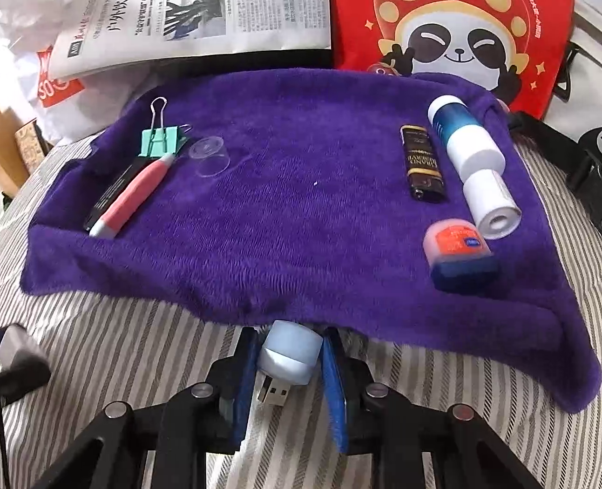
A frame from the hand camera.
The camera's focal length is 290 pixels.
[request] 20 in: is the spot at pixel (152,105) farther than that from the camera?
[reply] no
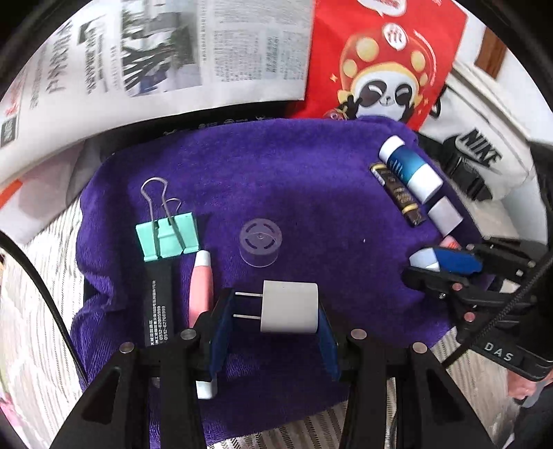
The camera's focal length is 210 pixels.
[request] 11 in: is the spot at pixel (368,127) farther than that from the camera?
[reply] no
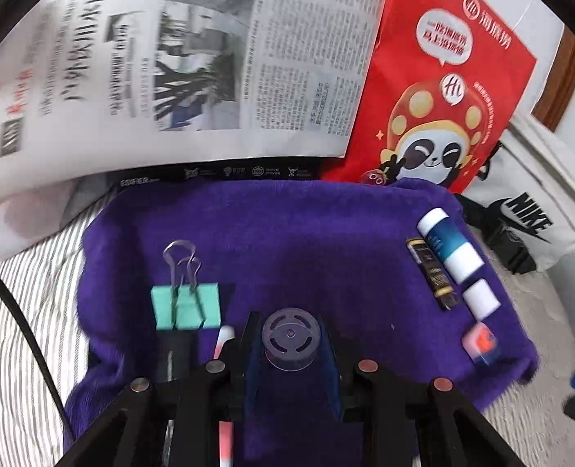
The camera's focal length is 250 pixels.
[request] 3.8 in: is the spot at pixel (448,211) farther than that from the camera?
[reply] yes
